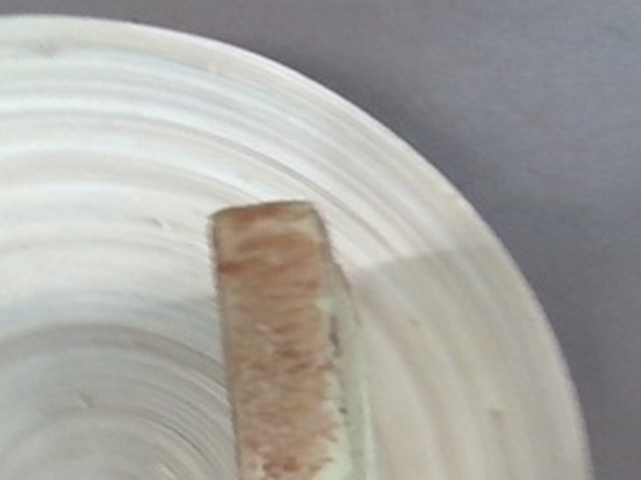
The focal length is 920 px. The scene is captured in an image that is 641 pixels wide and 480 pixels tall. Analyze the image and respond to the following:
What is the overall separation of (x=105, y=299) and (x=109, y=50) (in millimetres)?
73

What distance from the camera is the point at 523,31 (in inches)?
11.63

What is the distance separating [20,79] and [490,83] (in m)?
0.14

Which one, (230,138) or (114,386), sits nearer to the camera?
(230,138)

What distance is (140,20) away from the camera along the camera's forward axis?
294 millimetres

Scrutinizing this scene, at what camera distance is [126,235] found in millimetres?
272

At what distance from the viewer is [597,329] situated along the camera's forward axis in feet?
0.98

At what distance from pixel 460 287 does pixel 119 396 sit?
0.11 m

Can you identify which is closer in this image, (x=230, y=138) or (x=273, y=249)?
(x=273, y=249)

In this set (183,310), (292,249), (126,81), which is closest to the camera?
(292,249)

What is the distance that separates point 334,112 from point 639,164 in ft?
0.35

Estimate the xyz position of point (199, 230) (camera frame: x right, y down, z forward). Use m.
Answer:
(-0.035, -0.002, 0.273)

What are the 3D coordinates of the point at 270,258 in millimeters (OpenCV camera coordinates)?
(-8, 3, 144)

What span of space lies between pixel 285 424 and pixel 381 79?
0.579 ft

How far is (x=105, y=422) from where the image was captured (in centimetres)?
29.2

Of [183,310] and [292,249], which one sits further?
[183,310]

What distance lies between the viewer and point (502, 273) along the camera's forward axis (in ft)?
0.85

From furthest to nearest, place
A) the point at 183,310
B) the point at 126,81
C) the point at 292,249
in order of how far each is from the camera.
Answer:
the point at 183,310, the point at 126,81, the point at 292,249

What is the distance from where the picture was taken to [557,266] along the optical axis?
0.30 m

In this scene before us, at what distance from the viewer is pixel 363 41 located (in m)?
0.29

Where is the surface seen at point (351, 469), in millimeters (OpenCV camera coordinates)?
(5, 36, 139)

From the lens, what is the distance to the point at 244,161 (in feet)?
0.86

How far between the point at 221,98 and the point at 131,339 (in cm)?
8.1
